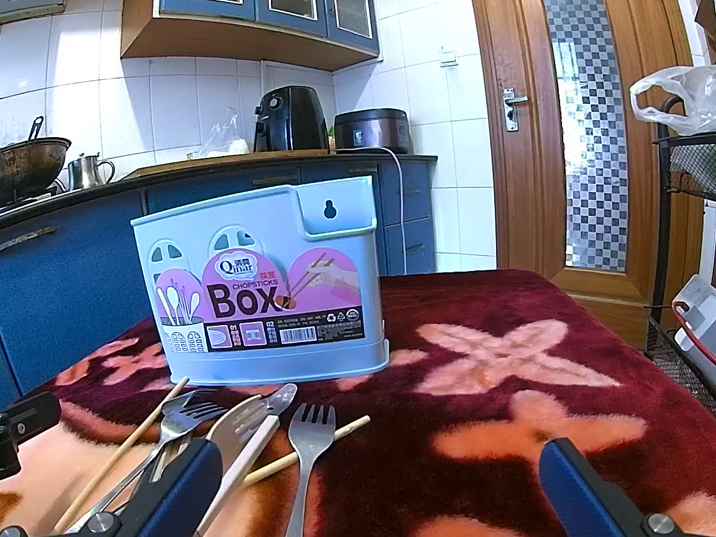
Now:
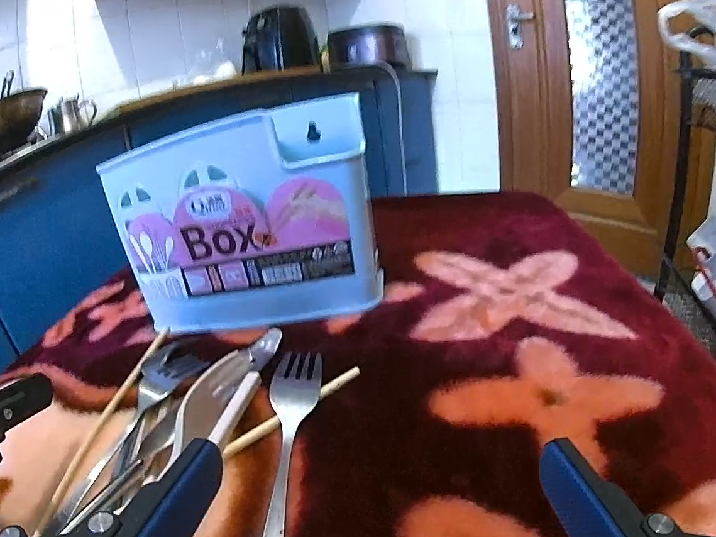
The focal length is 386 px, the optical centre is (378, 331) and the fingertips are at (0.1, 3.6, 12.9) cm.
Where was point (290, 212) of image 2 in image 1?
[309, 279]
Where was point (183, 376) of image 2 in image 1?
[203, 417]
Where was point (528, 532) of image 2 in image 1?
out of view
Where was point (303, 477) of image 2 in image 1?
[319, 503]
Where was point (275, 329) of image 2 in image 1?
[290, 384]
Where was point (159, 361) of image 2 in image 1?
[179, 404]
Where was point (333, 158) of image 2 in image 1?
[349, 232]
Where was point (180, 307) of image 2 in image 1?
[199, 360]
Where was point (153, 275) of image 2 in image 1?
[176, 327]
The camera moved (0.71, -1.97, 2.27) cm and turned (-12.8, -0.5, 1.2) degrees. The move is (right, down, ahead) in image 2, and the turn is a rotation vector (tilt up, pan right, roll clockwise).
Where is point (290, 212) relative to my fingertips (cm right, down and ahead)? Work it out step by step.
Match in image 1: (309, 279)
Lens distortion: too large to triangulate
Estimated depth ≈ 22.3 cm
Right of the camera ≈ -5.4 cm
Down from the camera ≈ -7.2 cm
From the fingertips = (right, down, depth) - fingertips = (-5.4, -7.2, 22.3) - (0.1, 3.6, 12.9) = (-5.5, -10.8, 9.4) cm
Is that point where the fingertips would close? no
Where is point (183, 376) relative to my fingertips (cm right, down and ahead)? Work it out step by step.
Match in image 1: (203, 417)
Lens distortion: too large to triangulate
Estimated depth ≈ 19.6 cm
Right of the camera ≈ -11.0 cm
Down from the camera ≈ 2.5 cm
From the fingertips = (right, down, depth) - fingertips = (-11.0, 2.5, 19.6) - (0.1, 3.6, 12.9) = (-11.1, -1.1, 6.7) cm
Is that point where the fingertips would close? no
